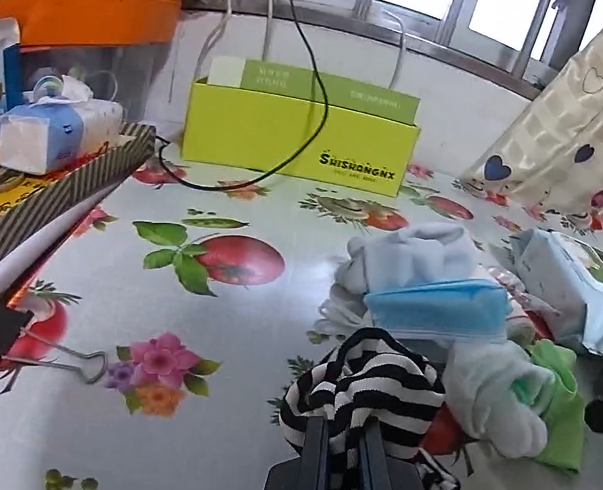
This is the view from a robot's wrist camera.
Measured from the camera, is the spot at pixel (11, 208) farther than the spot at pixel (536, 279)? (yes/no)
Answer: No.
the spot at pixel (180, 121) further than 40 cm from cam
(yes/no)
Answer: Yes.
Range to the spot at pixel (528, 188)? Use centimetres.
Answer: 64.3
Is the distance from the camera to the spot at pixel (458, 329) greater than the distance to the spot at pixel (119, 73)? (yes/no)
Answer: No.
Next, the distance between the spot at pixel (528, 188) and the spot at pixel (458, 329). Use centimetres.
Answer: 56.5
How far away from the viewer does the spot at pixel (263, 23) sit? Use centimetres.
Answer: 57.5
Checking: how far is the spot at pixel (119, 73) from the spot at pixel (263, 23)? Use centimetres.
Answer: 23.2
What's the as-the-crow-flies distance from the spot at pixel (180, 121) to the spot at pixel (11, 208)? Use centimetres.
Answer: 44.3
